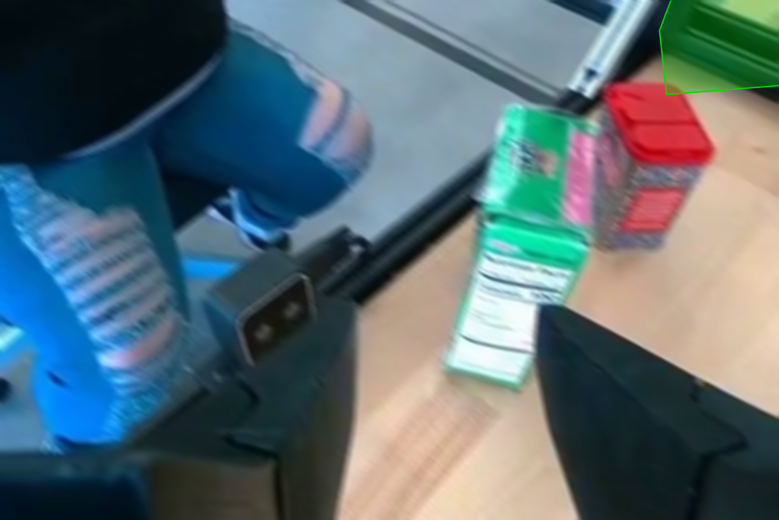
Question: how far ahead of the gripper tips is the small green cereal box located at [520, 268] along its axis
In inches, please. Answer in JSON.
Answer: {"answer_in": 4.8}

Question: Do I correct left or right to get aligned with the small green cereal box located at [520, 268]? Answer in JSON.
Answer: {"answer": "right"}

